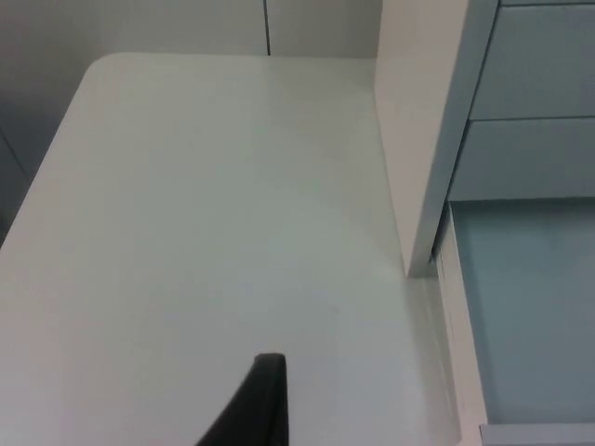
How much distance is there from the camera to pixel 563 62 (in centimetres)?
31.5

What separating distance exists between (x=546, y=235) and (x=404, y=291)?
5.06 inches

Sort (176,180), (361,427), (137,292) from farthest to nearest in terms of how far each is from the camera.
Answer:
(176,180) → (137,292) → (361,427)

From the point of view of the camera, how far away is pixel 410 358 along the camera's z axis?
17.16 inches

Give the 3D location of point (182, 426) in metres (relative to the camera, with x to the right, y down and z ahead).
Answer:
(-0.083, 0.136, 0.404)

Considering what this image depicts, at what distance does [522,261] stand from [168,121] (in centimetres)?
38.1

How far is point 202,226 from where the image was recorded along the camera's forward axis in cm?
52.1

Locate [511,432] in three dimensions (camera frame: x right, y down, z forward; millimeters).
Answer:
(120, 114, 329)

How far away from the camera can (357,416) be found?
0.408 m

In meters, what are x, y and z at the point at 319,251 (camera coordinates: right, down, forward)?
(0.016, 0.016, 0.501)

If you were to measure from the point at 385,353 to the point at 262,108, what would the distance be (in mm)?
315

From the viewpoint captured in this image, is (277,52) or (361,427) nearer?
(361,427)

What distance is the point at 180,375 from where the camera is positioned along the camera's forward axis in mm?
429

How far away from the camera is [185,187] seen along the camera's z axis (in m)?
0.552

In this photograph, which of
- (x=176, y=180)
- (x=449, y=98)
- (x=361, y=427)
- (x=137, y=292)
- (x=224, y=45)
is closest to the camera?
(x=449, y=98)

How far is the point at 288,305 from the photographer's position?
1.531 ft

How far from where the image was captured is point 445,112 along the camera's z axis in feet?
1.118

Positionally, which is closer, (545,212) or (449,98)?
(449,98)

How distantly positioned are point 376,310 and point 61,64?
0.509m

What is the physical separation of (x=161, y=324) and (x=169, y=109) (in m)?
0.271

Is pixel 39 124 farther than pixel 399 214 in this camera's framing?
Yes

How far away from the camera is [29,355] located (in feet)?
1.446

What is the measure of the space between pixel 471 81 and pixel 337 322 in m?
0.216
